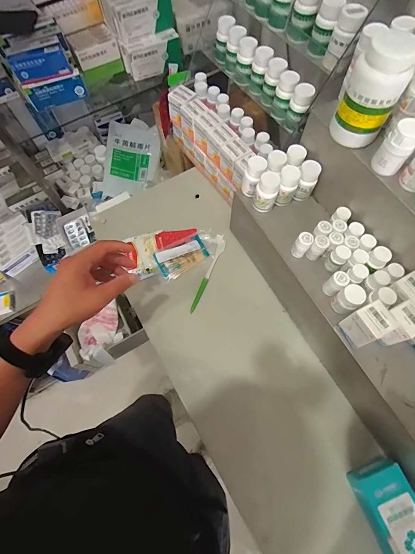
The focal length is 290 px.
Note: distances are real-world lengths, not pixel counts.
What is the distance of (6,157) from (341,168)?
0.72m

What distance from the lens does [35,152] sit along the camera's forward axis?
0.94 metres

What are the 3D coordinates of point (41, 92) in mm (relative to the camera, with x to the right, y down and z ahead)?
(-394, -435, 677)

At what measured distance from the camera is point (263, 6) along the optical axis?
491 mm

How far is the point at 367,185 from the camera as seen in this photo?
17.02 inches

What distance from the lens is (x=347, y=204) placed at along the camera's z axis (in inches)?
18.49

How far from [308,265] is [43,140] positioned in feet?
3.06

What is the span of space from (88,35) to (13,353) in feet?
2.69

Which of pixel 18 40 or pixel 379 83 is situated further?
pixel 18 40

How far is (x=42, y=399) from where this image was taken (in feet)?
4.60

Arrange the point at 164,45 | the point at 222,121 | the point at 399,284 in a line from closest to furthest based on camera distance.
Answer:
the point at 399,284, the point at 222,121, the point at 164,45

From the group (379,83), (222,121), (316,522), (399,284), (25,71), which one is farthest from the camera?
(25,71)

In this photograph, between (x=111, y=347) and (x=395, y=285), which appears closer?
(x=395, y=285)

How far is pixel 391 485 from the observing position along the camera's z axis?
41.7cm

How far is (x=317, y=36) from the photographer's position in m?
0.45

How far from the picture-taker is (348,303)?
0.41 m

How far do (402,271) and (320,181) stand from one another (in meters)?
0.20

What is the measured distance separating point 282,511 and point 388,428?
212mm

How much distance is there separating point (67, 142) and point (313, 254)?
0.89m

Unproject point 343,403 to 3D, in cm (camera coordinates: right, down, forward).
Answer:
(23.7, 22.1, 50.0)

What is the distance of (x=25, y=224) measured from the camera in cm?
87.3

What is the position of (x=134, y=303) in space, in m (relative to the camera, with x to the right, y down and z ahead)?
(-0.150, 0.055, 0.588)

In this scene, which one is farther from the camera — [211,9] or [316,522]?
[211,9]
